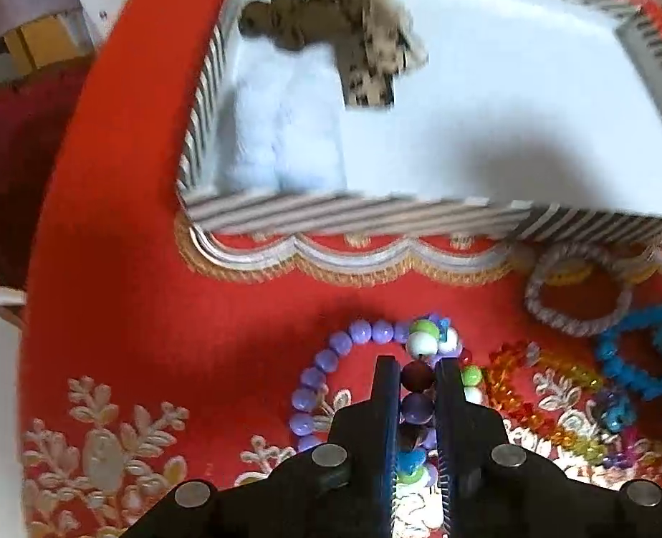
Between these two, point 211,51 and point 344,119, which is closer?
point 211,51

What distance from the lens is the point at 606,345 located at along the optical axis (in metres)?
0.180

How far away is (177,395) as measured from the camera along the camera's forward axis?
0.556 feet

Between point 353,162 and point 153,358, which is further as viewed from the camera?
point 353,162

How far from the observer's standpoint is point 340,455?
7.7cm

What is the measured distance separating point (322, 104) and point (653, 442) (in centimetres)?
23.0

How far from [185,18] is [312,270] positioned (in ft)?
0.672

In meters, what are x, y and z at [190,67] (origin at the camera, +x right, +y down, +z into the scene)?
(-0.088, -0.118, 0.237)

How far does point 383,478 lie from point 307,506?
15 mm

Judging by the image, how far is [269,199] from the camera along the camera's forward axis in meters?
0.167

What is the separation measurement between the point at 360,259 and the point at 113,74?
0.196m

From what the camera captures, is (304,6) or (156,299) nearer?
(156,299)

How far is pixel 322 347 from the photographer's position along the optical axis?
18.1cm

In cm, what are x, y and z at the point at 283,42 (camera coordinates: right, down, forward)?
(-3.3, -13.2, 23.6)

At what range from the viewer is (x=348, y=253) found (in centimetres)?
19.8

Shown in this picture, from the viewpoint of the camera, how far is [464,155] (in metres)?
0.221

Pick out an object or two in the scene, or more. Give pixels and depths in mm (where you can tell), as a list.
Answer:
- grey woven bracelet (570,315)
- striped box (347,222): 187 mm
- purple bead necklace (318,364)
- blue bead bracelet (642,358)
- orange bead bracelet (533,393)

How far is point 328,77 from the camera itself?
19.3 cm
